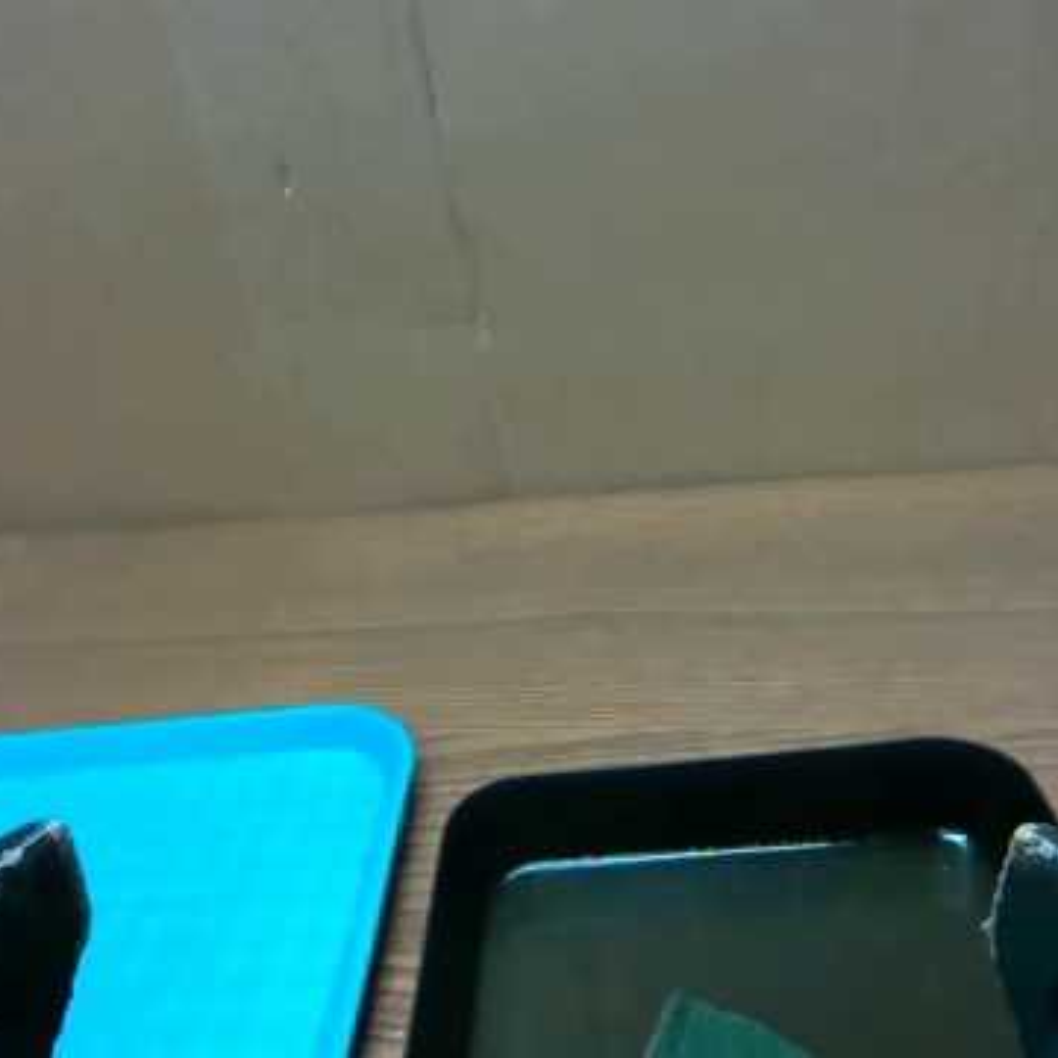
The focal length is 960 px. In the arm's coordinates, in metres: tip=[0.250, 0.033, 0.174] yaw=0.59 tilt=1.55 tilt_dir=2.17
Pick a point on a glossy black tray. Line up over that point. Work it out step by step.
Glossy black tray: at (768, 883)
Spot straight below the gripper: below the picture
Offset right in the picture ≈ 0.050 m
Offset up in the picture ≈ 0.163 m
Picture right, in the arm's axes = (cos(yaw), sin(yaw)) = (cos(0.59), sin(0.59)) = (0.831, 0.556)
Picture up, in the arm's axes = (-sin(yaw), cos(yaw)) = (-0.556, 0.831)
Move = offset right · picture right + offset up · picture up = 0.050 · (0.831, 0.556) + 0.163 · (-0.556, 0.831) = (-0.049, 0.163) m
Goal = tip + move = (0.250, 0.033) + (-0.049, 0.163) = (0.201, 0.196) m
Length of the move = √((-0.049)² + 0.163²) = 0.170 m
Lined up to begin with (within 0.02 m)? 0.170 ≥ 0.02, so no
